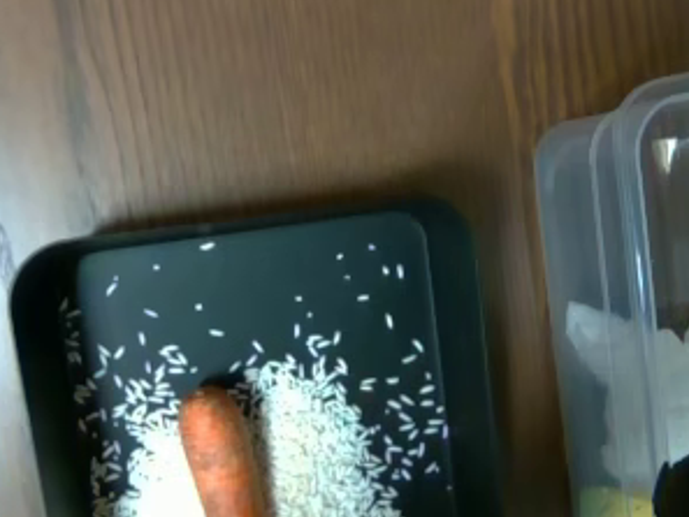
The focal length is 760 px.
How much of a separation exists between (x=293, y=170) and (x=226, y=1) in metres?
0.08

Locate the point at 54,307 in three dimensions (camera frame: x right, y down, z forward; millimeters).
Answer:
(-126, 21, 321)

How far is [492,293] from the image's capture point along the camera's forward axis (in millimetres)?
360

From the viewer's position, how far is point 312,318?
13.55 inches

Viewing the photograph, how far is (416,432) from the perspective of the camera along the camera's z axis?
1.181ft

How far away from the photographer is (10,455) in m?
0.33

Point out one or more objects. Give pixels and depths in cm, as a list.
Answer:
- black tray [42, 348]: 31.7 cm

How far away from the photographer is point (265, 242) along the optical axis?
0.34 m

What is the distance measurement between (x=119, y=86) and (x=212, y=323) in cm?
11.1

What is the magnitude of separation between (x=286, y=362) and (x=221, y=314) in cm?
3.7

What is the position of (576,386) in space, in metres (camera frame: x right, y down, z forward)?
(0.110, 0.060, 0.367)

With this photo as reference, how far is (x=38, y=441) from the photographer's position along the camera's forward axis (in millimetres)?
310

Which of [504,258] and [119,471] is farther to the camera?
[504,258]

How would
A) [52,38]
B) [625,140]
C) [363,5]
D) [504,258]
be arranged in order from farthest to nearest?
[504,258] > [363,5] > [52,38] > [625,140]

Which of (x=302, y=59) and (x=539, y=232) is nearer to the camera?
(x=302, y=59)

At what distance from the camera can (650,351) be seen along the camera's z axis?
0.31 meters

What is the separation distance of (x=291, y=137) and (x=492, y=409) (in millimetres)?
154

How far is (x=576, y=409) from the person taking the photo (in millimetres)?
370
